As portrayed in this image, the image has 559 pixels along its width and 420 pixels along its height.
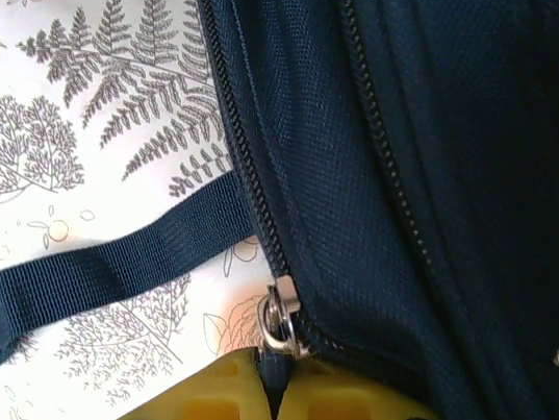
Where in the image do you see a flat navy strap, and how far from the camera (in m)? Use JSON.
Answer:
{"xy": [111, 271], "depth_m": 0.159}

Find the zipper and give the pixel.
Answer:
[236,125]

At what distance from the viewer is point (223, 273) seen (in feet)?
0.530

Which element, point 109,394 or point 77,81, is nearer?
point 109,394

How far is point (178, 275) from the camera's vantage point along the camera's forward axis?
16.1 centimetres

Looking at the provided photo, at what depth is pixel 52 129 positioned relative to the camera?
0.576 ft

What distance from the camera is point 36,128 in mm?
176

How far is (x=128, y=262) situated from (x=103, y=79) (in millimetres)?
82

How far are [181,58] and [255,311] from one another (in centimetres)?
11.3

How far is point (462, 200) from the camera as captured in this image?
0.089 metres

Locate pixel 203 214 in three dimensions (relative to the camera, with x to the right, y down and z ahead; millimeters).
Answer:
(-30, 2, 161)

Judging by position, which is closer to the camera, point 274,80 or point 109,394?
point 274,80

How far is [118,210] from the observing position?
6.61 inches

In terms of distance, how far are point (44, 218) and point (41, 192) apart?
0.012m

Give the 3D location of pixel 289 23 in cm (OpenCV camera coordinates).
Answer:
(0.3, -4.8, 10.6)

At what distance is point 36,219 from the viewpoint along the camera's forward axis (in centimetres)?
16.9

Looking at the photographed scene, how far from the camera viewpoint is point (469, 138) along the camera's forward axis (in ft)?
0.290

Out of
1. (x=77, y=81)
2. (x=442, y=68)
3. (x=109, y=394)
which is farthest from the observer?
(x=77, y=81)
